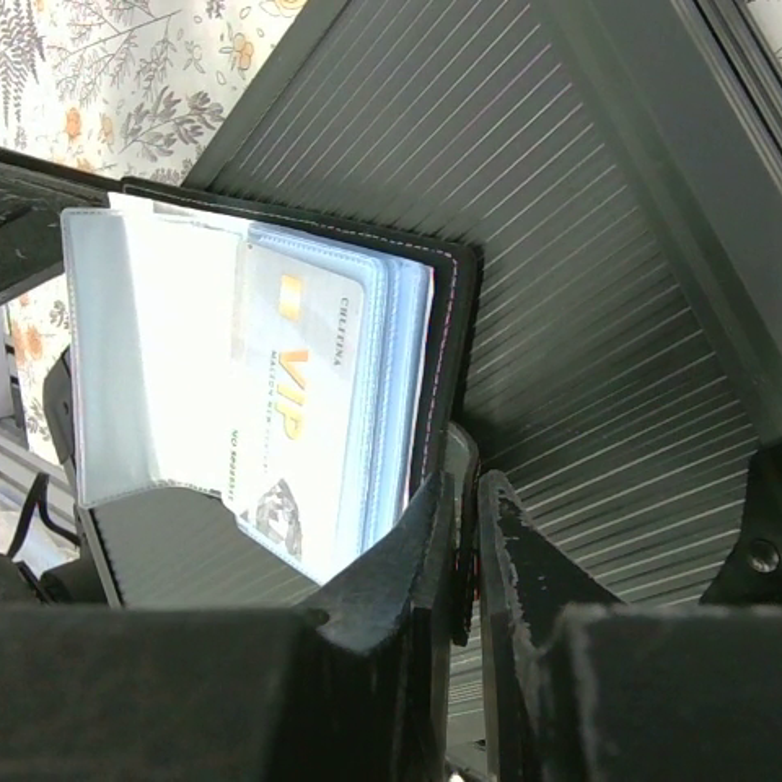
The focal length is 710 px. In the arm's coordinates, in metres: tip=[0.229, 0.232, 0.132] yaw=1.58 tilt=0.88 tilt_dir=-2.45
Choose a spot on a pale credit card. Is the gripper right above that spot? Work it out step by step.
Pale credit card: at (298, 321)
Going straight down, the gripper lands at: (523, 459)
Error right in the picture ≈ -0.072 m
Error up in the picture ≈ 0.028 m
Picture right, in the arm's axes = (cos(yaw), sin(yaw)) = (cos(1.58), sin(1.58)) = (-0.009, 1.000)
Picture up, in the arm's axes = (-sin(yaw), cos(yaw)) = (-1.000, -0.009)
Move = error right × picture right + error up × picture up = -0.072 × (-0.009, 1.000) + 0.028 × (-1.000, -0.009) = (-0.027, -0.072) m
Goal = tip + move = (0.229, 0.232) + (-0.027, -0.072) = (0.202, 0.160) m
Distance to move = √((-0.027)² + (-0.072)²) = 0.077 m
Lined up (within 0.02 m)? 0.077 ≥ 0.02, so no
